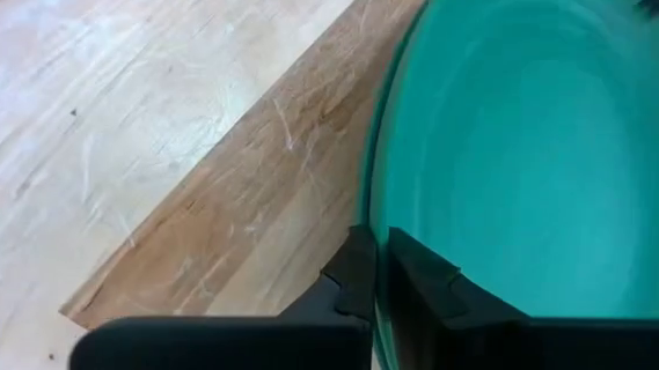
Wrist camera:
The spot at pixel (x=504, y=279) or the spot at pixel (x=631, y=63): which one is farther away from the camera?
spot at pixel (x=631, y=63)

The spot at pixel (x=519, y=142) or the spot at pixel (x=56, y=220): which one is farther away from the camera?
spot at pixel (x=519, y=142)

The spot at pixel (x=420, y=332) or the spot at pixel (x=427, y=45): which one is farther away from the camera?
spot at pixel (x=427, y=45)

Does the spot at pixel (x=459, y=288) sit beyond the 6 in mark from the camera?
no

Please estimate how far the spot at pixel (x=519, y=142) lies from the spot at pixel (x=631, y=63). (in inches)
3.2

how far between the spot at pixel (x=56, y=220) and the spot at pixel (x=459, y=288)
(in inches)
4.4

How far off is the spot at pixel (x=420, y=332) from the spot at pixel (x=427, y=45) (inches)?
3.9

